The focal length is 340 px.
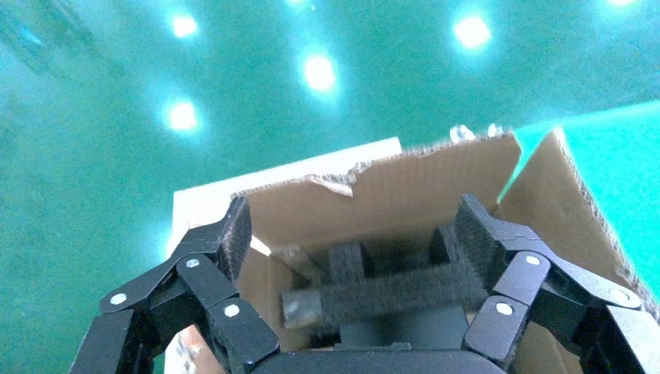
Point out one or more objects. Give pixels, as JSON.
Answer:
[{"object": "foam", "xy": [390, 291]}]

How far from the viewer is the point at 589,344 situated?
9.6 centimetres

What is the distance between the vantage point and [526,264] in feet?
0.345

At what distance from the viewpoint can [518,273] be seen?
0.101m

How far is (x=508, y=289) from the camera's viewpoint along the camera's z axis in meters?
0.094

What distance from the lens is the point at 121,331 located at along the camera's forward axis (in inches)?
3.33
